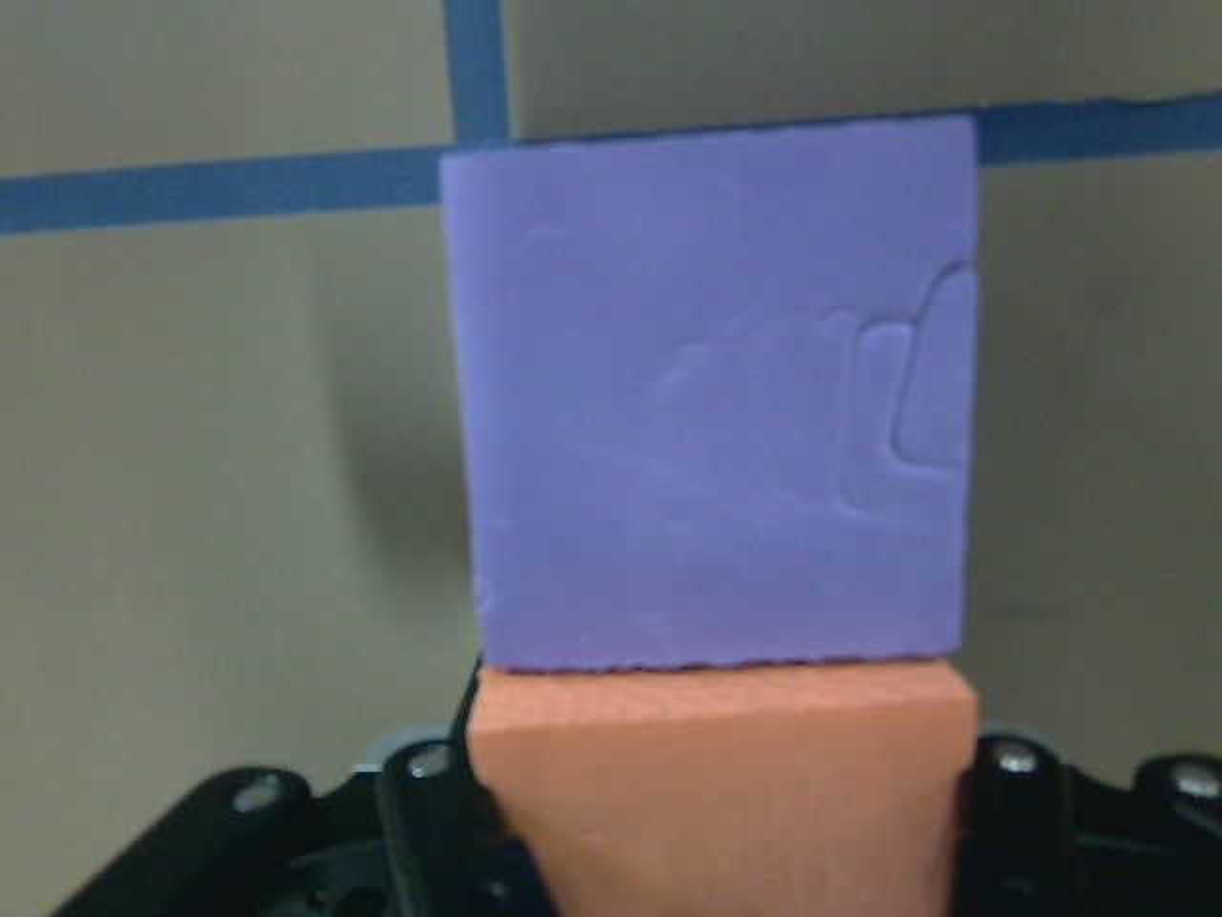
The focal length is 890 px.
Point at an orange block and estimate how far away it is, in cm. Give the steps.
Pixel: (716, 793)
Endpoints: (487, 788), (957, 788)
Apparent size = 957 - 487 = 470 px
Physical size: about 5.9 cm
Distance from the camera = focal length * physical size / apparent size = 890 * 5.9 / 470 = 11.2 cm
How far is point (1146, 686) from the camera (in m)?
0.18
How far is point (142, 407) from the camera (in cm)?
17.5
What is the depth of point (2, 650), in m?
0.18
